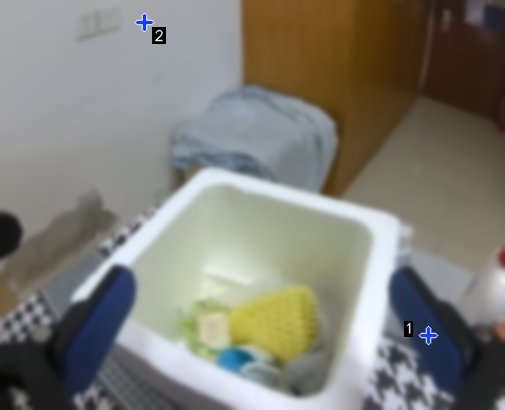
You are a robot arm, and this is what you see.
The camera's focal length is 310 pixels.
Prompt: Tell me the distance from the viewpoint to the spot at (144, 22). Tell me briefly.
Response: 938 mm or so.

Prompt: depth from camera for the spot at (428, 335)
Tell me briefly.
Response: 75 mm or so.

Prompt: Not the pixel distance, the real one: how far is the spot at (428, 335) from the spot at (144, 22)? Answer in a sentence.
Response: It's about 1216 mm.

